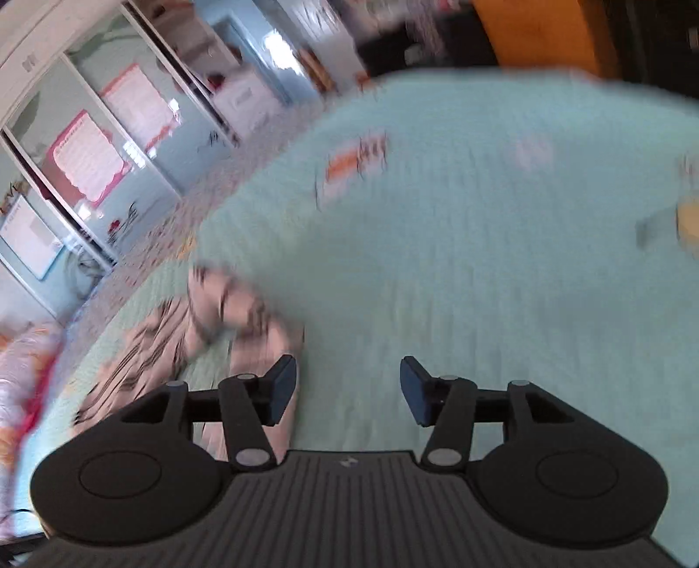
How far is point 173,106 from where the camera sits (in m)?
1.75

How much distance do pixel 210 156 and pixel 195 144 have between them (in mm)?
147

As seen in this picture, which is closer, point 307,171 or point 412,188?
point 412,188

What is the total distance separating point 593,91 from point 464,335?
1.188ft

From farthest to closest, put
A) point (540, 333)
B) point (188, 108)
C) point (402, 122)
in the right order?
point (188, 108) > point (402, 122) > point (540, 333)

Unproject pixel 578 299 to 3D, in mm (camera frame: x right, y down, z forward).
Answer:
(123, 6, 143)

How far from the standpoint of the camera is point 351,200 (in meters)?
0.33

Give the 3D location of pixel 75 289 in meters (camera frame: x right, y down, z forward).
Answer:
(-2.155, 0.013, 1.906)

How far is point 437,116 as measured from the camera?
374mm

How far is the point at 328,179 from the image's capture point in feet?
1.32

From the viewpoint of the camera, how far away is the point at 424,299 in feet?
0.66

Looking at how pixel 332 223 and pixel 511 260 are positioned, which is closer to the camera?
pixel 511 260

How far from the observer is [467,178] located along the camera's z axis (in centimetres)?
25.6

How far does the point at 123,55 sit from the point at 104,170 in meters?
0.85

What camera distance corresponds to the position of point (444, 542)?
0.114ft

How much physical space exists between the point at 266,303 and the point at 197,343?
85mm

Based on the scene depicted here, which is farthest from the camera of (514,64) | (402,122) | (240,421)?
(514,64)

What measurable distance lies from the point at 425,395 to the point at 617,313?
121 mm

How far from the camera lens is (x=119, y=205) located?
1.87 metres

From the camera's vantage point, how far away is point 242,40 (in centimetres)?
191.9

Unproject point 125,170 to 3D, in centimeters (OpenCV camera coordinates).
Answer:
(-156.3, -82.2, 179.2)

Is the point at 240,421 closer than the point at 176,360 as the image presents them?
Yes

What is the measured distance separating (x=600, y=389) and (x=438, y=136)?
1.028 ft
